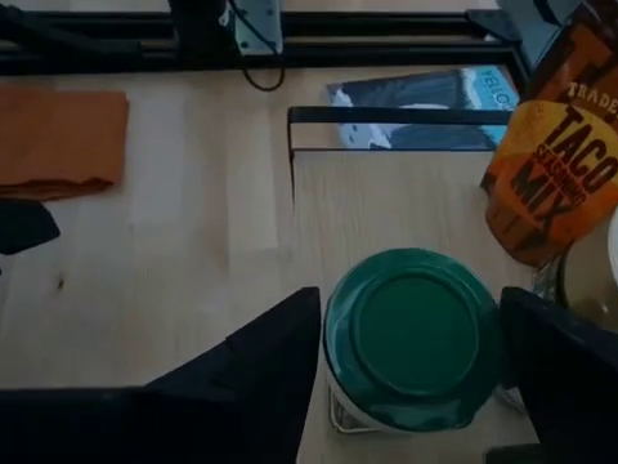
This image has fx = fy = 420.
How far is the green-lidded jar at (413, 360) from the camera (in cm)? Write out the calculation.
Physical span ≈ 4.3 cm
Endpoints: (404, 248), (420, 431)
Span in pixels = √((420 − 404)² + (431 − 248)²) = 184 px
Depth = focal length × physical span ÷ span in pixels = 420 × 4.3 ÷ 184 = 9.8 cm
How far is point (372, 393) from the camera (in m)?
0.092
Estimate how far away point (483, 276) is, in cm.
22.8
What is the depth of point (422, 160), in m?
0.261
